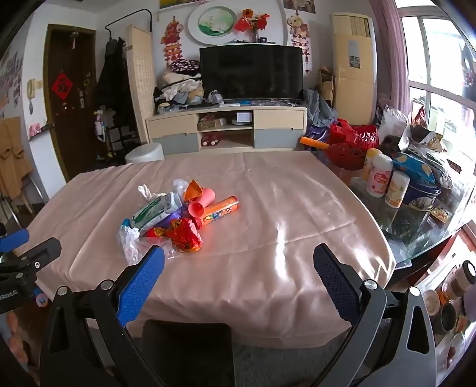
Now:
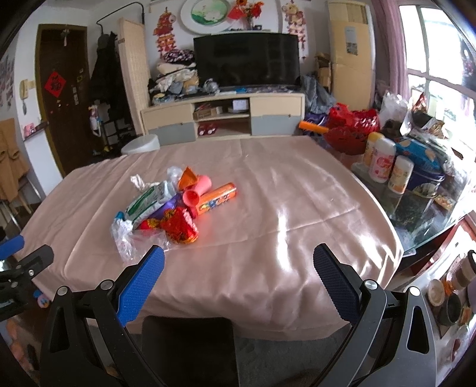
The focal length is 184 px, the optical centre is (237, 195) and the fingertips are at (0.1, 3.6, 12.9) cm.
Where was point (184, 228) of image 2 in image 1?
[189, 237]
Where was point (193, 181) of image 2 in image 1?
[198, 193]
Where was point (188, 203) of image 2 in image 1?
[193, 214]
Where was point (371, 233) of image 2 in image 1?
[365, 246]
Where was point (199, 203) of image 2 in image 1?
[203, 214]
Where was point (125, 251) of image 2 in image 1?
[132, 257]
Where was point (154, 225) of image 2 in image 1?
[160, 234]
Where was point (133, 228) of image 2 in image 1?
[139, 235]
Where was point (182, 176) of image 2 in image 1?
[188, 188]
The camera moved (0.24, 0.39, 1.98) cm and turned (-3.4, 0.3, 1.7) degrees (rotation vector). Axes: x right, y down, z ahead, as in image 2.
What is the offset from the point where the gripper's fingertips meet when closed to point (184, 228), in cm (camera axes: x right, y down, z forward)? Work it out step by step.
Match in image 1: (189, 237)
Lens distortion: small
Corrected for the turn = (189, 237) rotated by (3.4, -0.3, -1.7) degrees = (190, 227)
Shift in x = 190 - 184 = 6 px, too small to triangulate
Depth ~ 24.1 cm
Right of the camera ~ -7.2 cm
Down from the camera ~ 4.4 cm
Offset = (right, down, depth) - fingertips = (-7.2, 4.4, 24.1) - (0.1, 3.6, 12.9) = (-7.3, 0.8, 11.2) cm
Between the fingers? no
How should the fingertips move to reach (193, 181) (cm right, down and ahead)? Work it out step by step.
Match in image 1: (198, 193)
Lens distortion: small
Corrected for the turn = (198, 193) rotated by (3.4, -0.3, -1.7) degrees = (197, 183)
Shift in x = 197 - 193 = 4 px, too small to triangulate
Depth ~ 32.0 cm
Right of the camera ~ -7.9 cm
Down from the camera ~ -2.6 cm
Offset = (right, down, depth) - fingertips = (-7.9, -2.6, 32.0) - (0.1, 3.6, 12.9) = (-8.0, -6.2, 19.1) cm
Between the fingers? no
